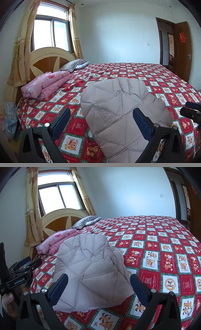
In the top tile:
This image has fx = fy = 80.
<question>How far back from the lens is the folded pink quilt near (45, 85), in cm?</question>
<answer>The camera is 56.0 cm from the folded pink quilt near (45, 85).</answer>
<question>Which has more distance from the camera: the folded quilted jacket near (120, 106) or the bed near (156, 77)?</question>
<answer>It would be the bed.</answer>
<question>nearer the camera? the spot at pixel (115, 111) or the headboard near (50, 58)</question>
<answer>The spot at pixel (115, 111) sits closer.</answer>
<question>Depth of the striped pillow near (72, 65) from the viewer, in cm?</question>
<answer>126.9 cm.</answer>
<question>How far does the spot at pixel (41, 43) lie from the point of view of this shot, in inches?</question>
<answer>The camera is 36.8 in from the spot at pixel (41, 43).</answer>
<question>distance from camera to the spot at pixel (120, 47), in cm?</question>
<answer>That's 205.9 cm.</answer>
